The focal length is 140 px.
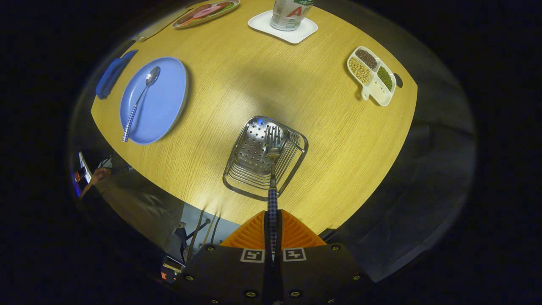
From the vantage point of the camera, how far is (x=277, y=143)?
250 mm

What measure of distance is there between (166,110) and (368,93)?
429 mm

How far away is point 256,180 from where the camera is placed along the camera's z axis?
0.282 meters

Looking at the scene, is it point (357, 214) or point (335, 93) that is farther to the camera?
point (357, 214)

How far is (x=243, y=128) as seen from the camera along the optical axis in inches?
9.35

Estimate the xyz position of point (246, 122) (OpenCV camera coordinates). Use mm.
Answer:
(-48, -72, 234)

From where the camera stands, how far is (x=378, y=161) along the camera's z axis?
0.308 m

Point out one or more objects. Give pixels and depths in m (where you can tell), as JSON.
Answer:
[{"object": "wire cutlery holder", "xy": [237, 179]}, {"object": "blue plate", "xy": [165, 97], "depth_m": 0.192}, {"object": "spoon", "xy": [140, 99]}, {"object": "fork", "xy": [273, 169]}, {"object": "patterned plate", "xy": [205, 12]}, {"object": "blue cloth", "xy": [111, 76]}]

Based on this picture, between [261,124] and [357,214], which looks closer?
[261,124]

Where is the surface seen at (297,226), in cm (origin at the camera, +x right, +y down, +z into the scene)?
(2.0, 6.6, 10.4)

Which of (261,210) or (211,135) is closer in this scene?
(211,135)

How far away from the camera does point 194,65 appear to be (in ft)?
0.599

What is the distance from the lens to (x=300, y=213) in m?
0.333

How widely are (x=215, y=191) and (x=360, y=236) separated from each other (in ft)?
1.496

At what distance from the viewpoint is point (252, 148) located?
25.1 cm

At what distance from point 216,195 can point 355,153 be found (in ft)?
1.110

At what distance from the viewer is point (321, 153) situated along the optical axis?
0.278 m

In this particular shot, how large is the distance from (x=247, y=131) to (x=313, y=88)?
0.157 meters
